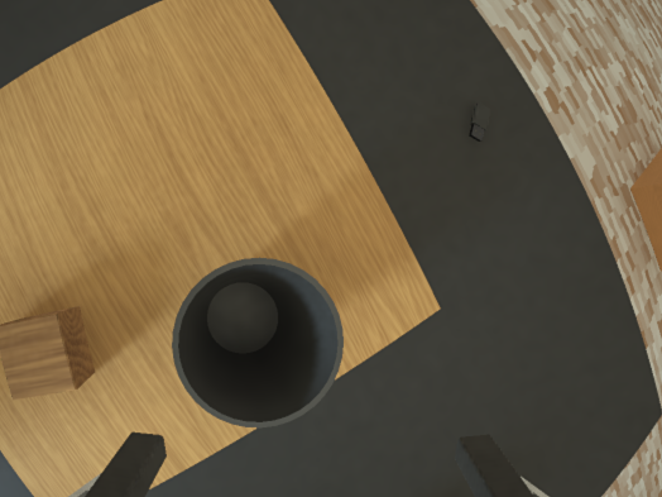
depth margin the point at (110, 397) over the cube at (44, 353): 0.054 m.
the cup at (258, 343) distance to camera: 0.303 m.
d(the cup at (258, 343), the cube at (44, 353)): 0.151 m.
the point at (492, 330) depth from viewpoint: 0.364 m.
